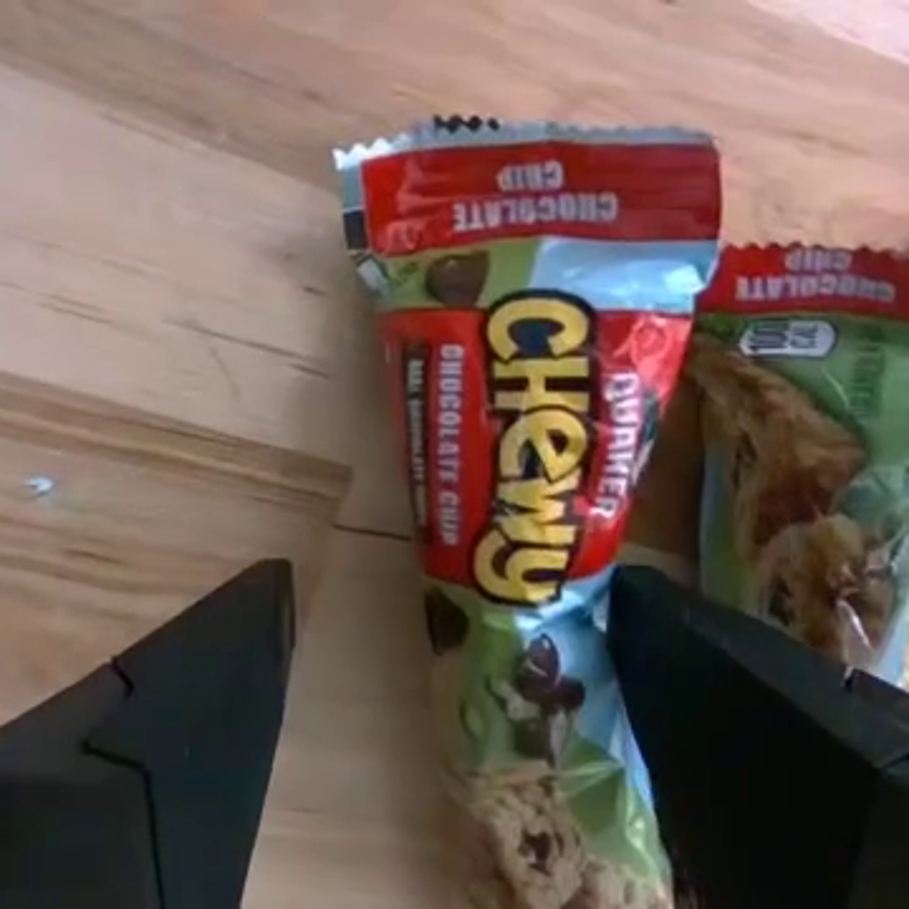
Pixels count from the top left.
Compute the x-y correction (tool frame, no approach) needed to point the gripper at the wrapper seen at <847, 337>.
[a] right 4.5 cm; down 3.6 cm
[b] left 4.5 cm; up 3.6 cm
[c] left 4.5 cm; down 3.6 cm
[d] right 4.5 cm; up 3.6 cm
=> d
